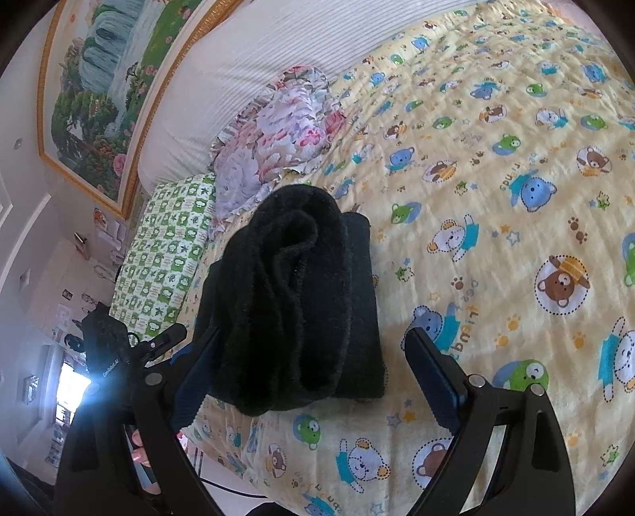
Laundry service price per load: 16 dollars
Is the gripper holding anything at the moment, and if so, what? Nothing, its jaws are open
Is the bedspread at pixel x=495, y=198 nearer the camera than the surface at x=422, y=443, or is it the reverse? Format: JSON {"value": "surface at x=422, y=443"}
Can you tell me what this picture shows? An open black gripper reaches over a bed with a cartoon-animal cover, where a folded dark cloth lies near some patterned pillows and a framed landscape picture hangs on the wall.
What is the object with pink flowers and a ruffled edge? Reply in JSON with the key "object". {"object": "pillow"}
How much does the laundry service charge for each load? 16 dollars
